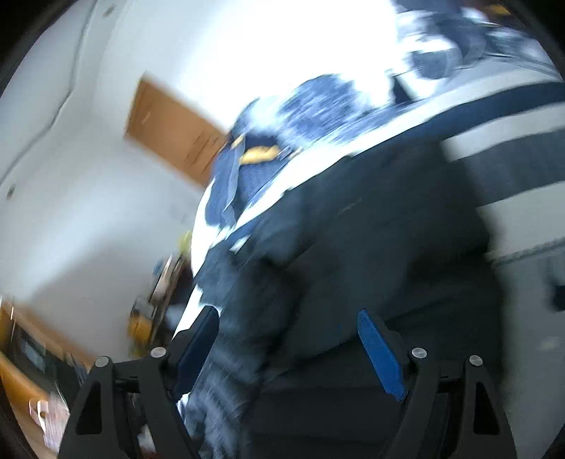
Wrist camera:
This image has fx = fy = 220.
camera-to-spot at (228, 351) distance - 0.34 metres
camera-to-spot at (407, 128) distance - 0.35 metres
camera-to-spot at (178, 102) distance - 1.61 metres
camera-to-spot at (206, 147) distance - 2.06 metres
